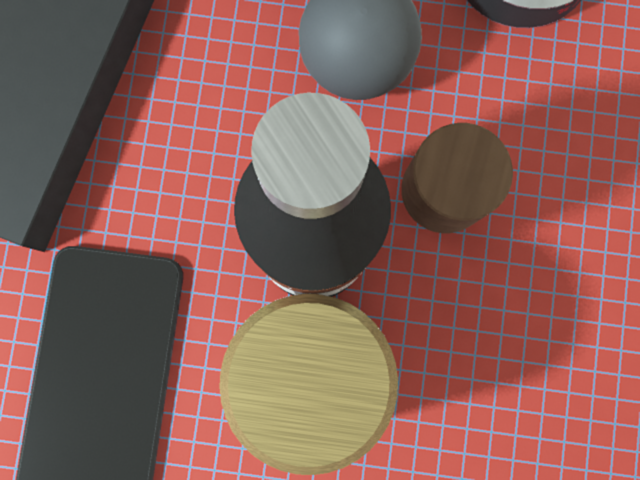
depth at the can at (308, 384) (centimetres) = 29.4
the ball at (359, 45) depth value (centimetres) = 36.0
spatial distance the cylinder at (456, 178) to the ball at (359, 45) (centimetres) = 8.2
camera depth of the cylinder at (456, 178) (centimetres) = 36.2
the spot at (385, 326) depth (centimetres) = 40.6
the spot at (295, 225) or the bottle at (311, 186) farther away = spot at (295, 225)
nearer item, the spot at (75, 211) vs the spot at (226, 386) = spot at (226, 386)
